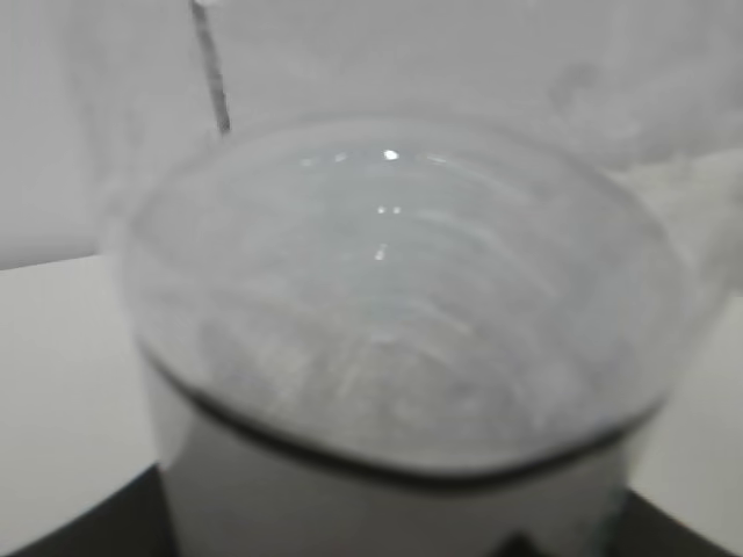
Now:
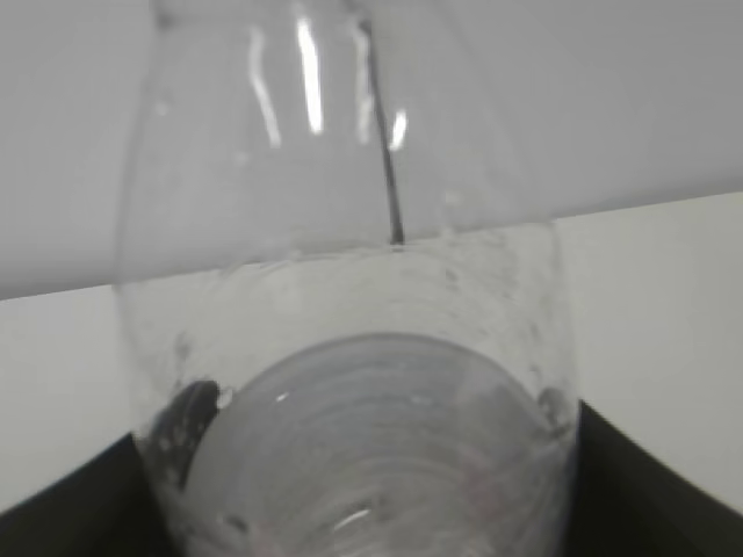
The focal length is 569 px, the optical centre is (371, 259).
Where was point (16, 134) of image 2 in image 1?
out of view
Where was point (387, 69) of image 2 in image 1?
[222, 50]
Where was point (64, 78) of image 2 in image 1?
out of view
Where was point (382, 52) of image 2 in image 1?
[215, 32]
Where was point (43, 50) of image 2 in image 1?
out of view
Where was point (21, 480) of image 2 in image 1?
out of view
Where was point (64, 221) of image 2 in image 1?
out of view
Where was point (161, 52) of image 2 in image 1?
out of view
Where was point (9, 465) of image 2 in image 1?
out of view
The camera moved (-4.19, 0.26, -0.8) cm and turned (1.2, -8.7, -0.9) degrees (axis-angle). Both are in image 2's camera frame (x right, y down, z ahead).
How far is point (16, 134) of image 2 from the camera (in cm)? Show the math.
Match in image 1: out of view, so can't triangulate
Depth ≈ 37.3 cm
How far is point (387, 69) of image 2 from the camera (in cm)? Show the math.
Match in image 1: (222, 50)
Lens distortion: small
Without the rotation = (222, 50) rotated by (-1.2, 8.7, 0.9) degrees = (315, 67)
Disparity in x = 315 - 387 = -72 px
Pixels from centre = 315 - 371 = -56 px
Depth = (focal length · move right - pixels from centre · move ahead) / disparity = (569 · (-4.19) - (-56) · (-0.8)) / (-72) = (-2384.11 - 44.8) / (-72) = -2428.91 / (-72) = 33.7 cm
